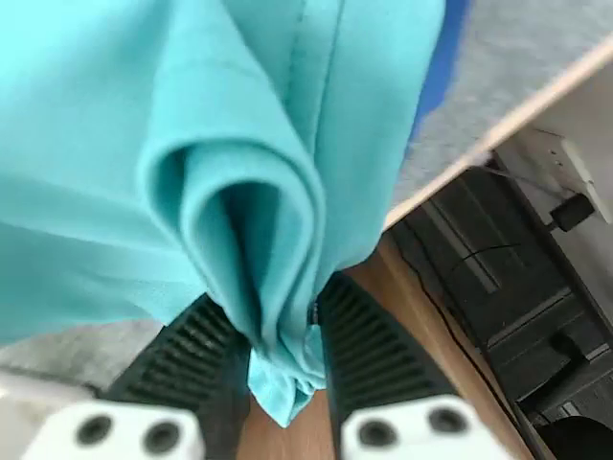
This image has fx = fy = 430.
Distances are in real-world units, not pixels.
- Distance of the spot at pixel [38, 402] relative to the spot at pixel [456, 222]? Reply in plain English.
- Somewhere around 104.2 centimeters.
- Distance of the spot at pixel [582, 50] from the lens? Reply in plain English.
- The spot at pixel [582, 50] sits about 21.7 centimeters away.
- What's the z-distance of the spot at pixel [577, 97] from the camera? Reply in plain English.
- Its depth is about 57.0 centimeters.
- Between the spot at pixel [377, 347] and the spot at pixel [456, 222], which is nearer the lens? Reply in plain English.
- The spot at pixel [377, 347] sits closer.
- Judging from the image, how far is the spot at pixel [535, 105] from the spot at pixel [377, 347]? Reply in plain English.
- Roughly 18.9 centimeters in a straight line.
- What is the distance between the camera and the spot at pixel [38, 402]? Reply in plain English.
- The spot at pixel [38, 402] sits about 24.1 centimeters away.
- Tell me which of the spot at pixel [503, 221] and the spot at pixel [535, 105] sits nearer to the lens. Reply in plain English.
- It's the spot at pixel [535, 105].
